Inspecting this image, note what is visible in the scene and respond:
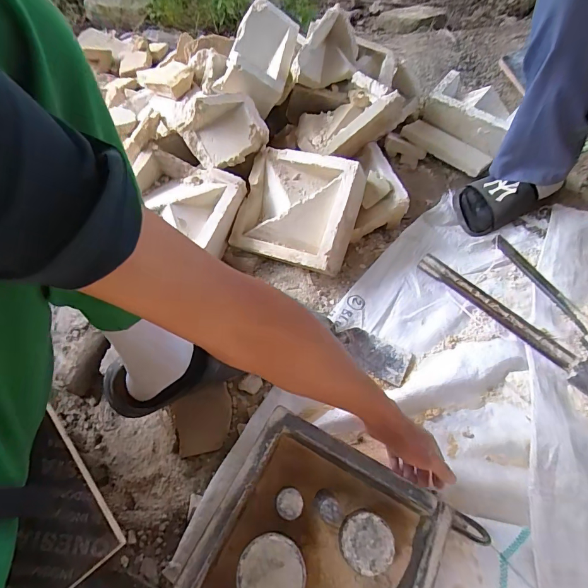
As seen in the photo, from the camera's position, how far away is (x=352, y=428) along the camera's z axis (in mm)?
584

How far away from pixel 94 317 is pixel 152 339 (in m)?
0.089

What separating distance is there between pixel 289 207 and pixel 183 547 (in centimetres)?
53.8

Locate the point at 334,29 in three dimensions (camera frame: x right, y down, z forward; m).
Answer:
(0.079, -0.512, 0.728)

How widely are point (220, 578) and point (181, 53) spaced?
37.08 inches

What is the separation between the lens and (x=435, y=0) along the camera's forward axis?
64.06 inches

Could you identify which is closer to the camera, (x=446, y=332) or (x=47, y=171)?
(x=47, y=171)

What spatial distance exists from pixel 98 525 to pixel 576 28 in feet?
2.897

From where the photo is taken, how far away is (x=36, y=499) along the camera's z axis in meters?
0.431

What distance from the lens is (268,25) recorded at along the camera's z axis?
0.707 metres

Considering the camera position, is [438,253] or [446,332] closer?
[446,332]

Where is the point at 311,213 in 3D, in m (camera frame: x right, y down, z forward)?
(0.030, -0.141, 0.659)

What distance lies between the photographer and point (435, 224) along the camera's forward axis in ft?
2.454

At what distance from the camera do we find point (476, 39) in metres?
1.097

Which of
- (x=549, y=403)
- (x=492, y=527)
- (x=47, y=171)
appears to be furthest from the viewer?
(x=549, y=403)

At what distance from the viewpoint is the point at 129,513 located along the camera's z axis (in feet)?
1.746

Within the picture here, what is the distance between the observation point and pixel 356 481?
492 mm

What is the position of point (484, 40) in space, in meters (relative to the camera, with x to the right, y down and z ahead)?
(0.553, -0.734, 1.091)

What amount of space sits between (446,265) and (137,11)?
1.063 m

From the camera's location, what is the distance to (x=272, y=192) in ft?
2.268

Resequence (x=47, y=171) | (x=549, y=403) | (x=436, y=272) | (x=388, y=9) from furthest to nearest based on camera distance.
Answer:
(x=388, y=9) > (x=436, y=272) > (x=549, y=403) > (x=47, y=171)

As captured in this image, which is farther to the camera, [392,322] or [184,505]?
[392,322]

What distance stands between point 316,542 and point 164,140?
70.9 centimetres
